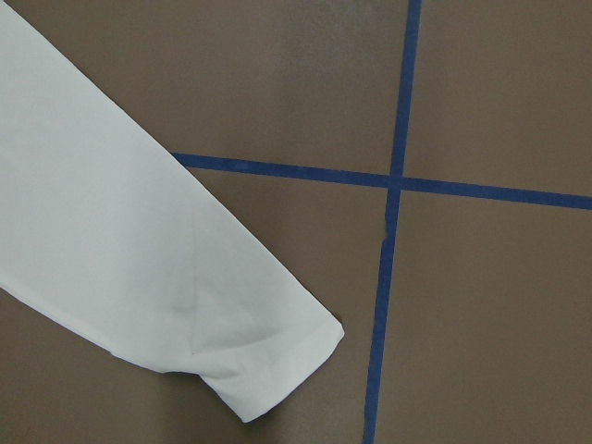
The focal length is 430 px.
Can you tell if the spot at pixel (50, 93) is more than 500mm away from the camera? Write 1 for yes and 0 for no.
0
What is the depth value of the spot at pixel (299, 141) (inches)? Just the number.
13.2
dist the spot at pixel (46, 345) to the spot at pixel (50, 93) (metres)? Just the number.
0.201
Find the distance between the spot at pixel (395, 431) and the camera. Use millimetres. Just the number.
331
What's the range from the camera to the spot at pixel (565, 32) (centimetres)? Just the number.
33.2
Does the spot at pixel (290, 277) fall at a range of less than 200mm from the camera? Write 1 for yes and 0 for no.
0
